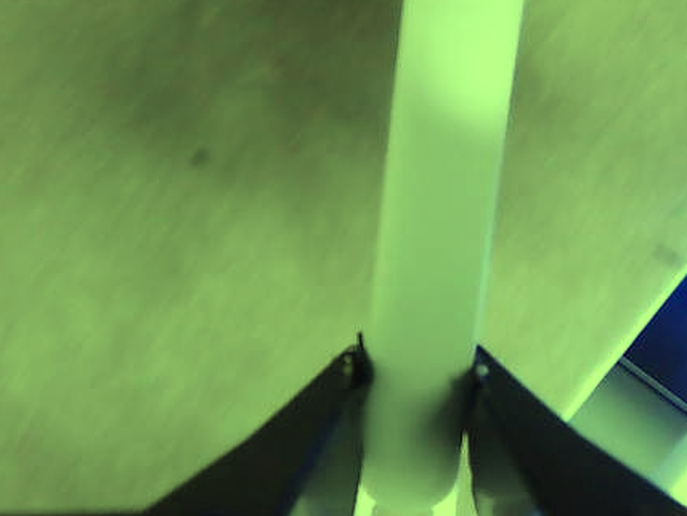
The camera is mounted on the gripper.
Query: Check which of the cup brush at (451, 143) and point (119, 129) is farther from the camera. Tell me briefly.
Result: Of the cup brush at (451, 143) and point (119, 129), the camera is farther from point (119, 129).
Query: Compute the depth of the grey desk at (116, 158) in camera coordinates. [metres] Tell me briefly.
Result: The grey desk at (116, 158) is at a depth of 0.262 meters.
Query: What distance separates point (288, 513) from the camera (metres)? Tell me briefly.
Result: From the viewpoint of this photo, point (288, 513) is 0.085 meters away.
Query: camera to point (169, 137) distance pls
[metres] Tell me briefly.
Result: The range from the camera to point (169, 137) is 0.256 meters.
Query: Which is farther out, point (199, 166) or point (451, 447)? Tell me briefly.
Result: Depth comparison of point (199, 166) and point (451, 447): the farther is point (199, 166).
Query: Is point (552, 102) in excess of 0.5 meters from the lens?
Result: No
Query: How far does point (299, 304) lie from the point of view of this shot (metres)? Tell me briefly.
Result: Along the camera's viewing axis, point (299, 304) is 0.253 meters out.
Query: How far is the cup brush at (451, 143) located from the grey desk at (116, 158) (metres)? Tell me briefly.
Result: The cup brush at (451, 143) and the grey desk at (116, 158) are 0.183 meters apart.
